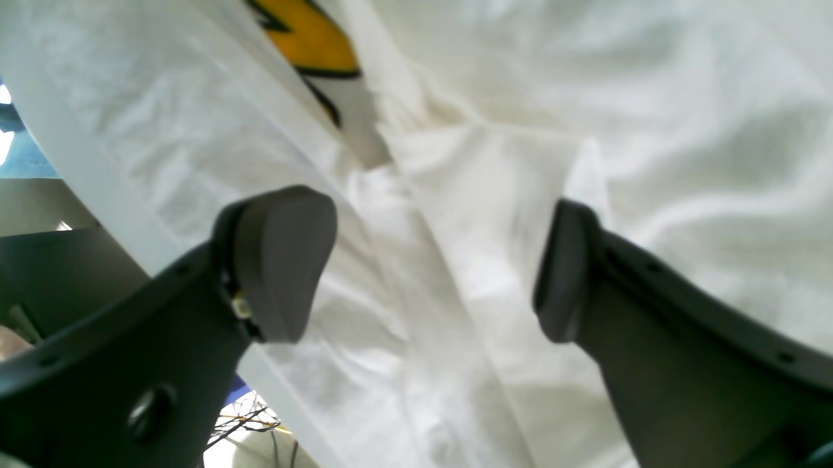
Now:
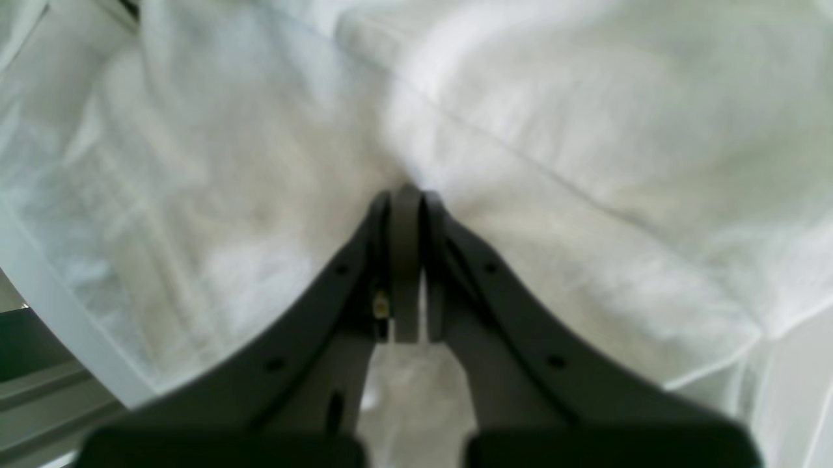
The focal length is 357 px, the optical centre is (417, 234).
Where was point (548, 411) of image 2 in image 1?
on the gripper
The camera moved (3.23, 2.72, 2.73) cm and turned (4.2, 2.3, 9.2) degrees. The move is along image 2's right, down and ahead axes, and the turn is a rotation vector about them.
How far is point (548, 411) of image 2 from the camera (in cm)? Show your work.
In image 1: it moves with the camera, so can't triangulate
Estimated depth: about 5.3 cm
